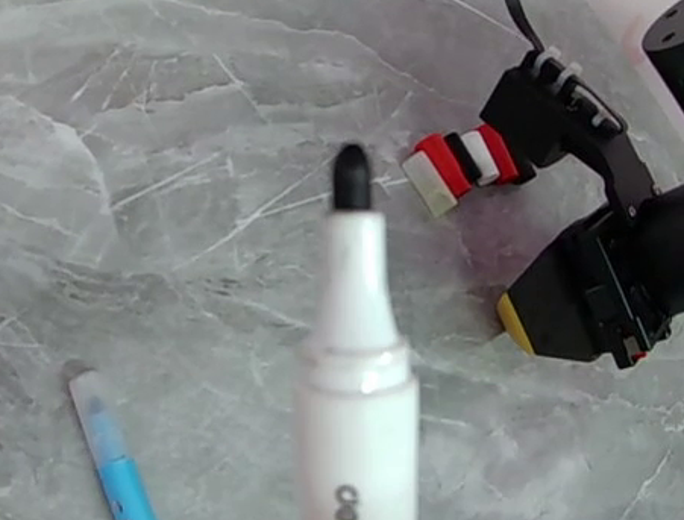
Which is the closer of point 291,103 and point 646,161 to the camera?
point 291,103

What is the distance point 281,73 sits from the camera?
34.5 centimetres

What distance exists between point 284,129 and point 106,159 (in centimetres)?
9.8

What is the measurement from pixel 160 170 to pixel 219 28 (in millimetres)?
103

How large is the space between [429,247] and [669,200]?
134mm

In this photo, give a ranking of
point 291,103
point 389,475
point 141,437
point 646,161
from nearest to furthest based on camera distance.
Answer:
point 389,475
point 141,437
point 291,103
point 646,161

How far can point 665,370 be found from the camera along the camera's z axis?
1.340 ft

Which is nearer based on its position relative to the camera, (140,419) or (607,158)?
(140,419)

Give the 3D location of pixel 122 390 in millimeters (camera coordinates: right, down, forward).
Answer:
(-89, 52, 241)

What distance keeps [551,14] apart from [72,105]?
0.438m

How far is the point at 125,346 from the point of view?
0.249 metres

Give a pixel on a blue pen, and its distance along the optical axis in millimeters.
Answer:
[128,507], 213 millimeters

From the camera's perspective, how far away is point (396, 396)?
6.9 cm

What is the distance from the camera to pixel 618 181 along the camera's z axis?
0.272 meters

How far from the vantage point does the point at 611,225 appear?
0.264 m

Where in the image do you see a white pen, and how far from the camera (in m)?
(357, 400), 0.067 m

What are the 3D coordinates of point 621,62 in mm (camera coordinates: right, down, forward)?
(276, -198, 565)

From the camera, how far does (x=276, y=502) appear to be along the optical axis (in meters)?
0.252

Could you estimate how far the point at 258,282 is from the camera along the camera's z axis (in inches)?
11.37
